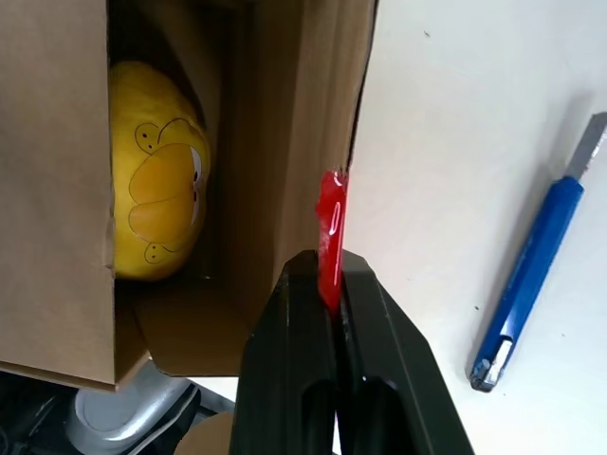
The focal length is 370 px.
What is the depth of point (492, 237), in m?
0.20
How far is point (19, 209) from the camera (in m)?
0.09
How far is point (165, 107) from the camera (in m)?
0.14
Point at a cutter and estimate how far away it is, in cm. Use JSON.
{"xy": [534, 275], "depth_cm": 19.1}
